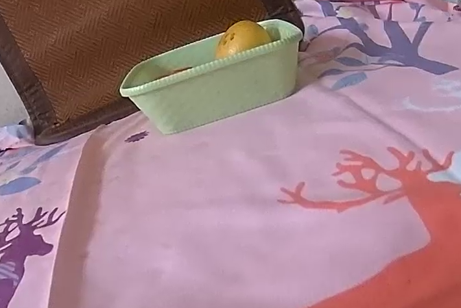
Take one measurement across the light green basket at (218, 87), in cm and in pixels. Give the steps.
True size ≈ 15.2 cm
Edge pixels: (136, 106), (298, 46)
Size in pixels = √((298 - 136)² + (106 - 46)²) = 173 px
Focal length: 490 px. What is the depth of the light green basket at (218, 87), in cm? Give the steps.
Distance = focal length × true size / size in pixels = 490 × 15.2 / 173 = 43.1 cm
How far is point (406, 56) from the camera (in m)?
0.411
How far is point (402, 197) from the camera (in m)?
0.238
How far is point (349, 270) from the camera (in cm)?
21.5
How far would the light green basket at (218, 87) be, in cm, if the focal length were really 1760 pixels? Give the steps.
Distance = focal length × true size / size in pixels = 1760 × 15.2 / 173 = 154.6 cm
